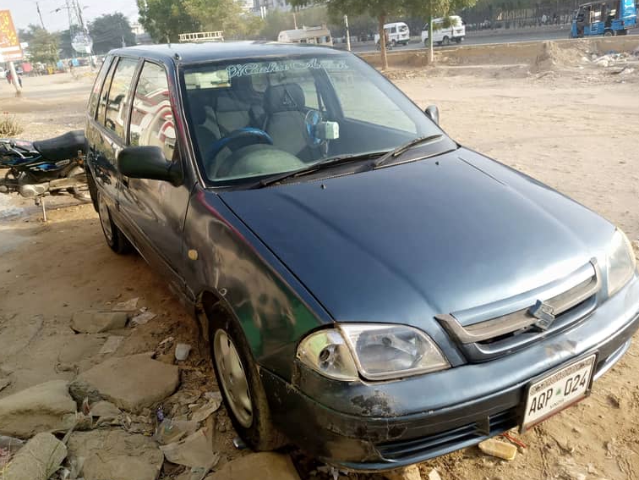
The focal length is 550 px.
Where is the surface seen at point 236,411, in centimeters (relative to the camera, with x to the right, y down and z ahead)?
(-38, 78, 252)

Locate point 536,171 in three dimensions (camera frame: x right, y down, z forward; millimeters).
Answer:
(2750, -868, 7031)

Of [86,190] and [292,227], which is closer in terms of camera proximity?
[292,227]

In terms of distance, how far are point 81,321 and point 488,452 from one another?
2.83 meters

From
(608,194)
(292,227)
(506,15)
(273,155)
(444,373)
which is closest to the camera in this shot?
(444,373)

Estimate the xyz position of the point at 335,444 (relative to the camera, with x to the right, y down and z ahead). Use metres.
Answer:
(0.05, 0.68, 1.84)

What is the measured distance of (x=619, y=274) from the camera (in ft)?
7.61

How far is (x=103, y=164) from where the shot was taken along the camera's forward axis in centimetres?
430

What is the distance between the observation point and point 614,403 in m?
2.70

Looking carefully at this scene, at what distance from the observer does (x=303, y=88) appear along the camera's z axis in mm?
3407

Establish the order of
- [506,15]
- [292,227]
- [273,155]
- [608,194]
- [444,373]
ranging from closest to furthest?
[444,373] → [292,227] → [273,155] → [608,194] → [506,15]

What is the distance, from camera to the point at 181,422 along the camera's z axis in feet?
8.93

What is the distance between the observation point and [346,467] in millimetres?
1882

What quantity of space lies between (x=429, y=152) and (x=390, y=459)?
1.72 metres

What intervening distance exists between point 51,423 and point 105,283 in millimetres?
2182

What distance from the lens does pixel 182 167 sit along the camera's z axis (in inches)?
108

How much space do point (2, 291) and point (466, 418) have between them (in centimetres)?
424

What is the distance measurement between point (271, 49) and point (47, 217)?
463 cm

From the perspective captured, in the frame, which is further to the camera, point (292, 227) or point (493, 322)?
point (292, 227)

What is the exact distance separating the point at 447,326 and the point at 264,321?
2.17ft

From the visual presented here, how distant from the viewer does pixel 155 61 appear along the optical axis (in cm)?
333

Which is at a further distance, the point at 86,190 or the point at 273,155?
the point at 86,190

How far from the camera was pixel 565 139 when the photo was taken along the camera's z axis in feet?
28.8
